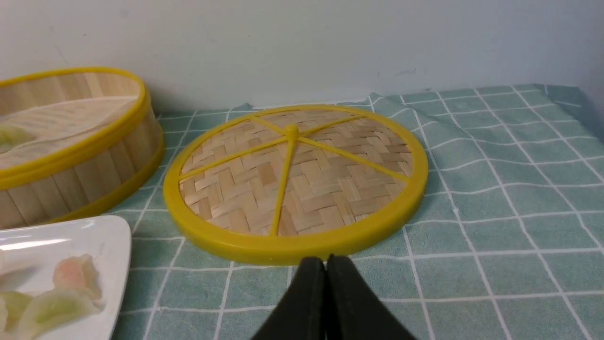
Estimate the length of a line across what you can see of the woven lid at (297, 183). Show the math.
Real size ≈ 23.9 cm
Edge pixels: (169, 208), (426, 159)
Size in pixels = √((426 − 169)² + (208 − 159)²) = 262 px
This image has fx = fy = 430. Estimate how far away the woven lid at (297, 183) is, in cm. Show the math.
Depth = focal length × real size / size in pixels = 430 × 23.9 / 262 = 39.2 cm
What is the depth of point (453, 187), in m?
0.390
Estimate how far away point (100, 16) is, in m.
0.514
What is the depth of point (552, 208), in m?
0.354
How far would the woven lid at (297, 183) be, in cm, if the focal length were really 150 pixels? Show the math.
Depth = focal length × real size / size in pixels = 150 × 23.9 / 262 = 13.7 cm
